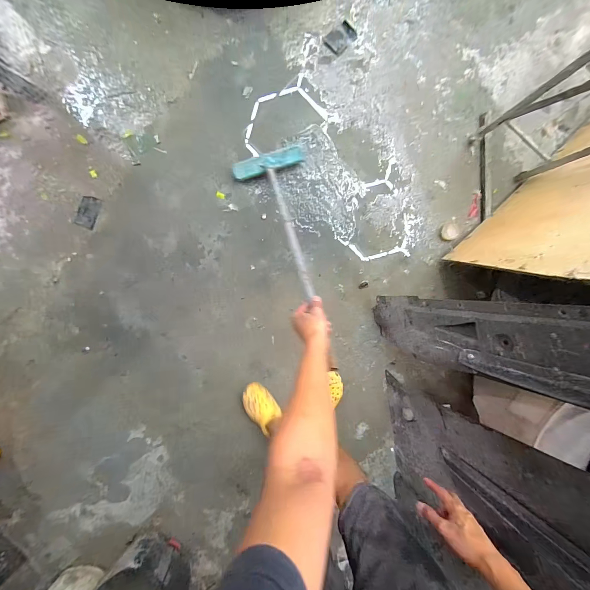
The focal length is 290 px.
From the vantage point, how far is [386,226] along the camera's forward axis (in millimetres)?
1051

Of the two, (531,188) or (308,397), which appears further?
(531,188)

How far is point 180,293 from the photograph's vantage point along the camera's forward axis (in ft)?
3.589

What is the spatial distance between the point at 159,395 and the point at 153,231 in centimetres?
61.6

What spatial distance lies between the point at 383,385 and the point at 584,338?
0.679 m

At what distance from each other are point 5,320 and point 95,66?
973 mm

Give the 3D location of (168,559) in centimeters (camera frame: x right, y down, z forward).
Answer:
(-46.0, 96.6, 105.1)

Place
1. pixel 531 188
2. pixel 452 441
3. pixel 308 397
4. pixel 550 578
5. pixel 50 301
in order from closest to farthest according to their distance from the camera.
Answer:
pixel 308 397 → pixel 550 578 → pixel 452 441 → pixel 531 188 → pixel 50 301

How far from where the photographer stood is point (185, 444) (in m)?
1.124

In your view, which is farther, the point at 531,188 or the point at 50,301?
the point at 50,301

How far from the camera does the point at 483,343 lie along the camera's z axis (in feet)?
2.303

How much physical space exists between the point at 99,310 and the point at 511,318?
1299 millimetres

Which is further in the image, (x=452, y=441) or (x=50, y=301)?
(x=50, y=301)

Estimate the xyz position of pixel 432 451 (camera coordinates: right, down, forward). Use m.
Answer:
(0.442, 0.503, 0.928)

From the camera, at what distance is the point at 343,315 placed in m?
1.097

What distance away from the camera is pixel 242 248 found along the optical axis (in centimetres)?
106.8

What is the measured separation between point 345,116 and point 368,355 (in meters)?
0.873

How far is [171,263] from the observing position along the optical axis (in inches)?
42.61

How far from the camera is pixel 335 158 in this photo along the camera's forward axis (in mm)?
1050

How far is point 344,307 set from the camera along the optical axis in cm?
109.3

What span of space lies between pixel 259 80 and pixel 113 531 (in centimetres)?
179.0

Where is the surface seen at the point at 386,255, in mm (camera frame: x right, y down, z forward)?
(339, -147, 1065)

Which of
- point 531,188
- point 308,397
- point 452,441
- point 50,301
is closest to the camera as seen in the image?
point 308,397
